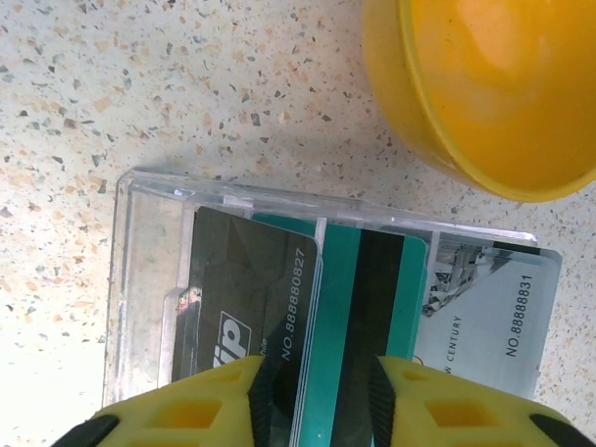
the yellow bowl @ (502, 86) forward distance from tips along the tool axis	10.7 cm
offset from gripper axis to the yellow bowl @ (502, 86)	right: 7.9 cm, up: 5.6 cm
